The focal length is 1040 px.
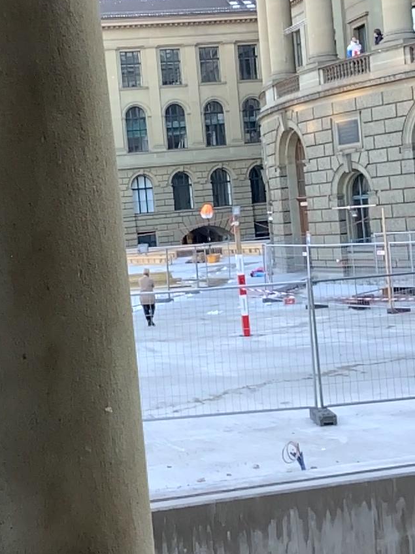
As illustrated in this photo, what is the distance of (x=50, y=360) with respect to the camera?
79.6 inches

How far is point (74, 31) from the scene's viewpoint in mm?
2064

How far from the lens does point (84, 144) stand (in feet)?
6.75

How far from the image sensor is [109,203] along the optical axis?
209cm

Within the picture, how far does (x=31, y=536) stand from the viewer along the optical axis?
2022mm

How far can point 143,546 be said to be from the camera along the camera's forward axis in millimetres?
2137
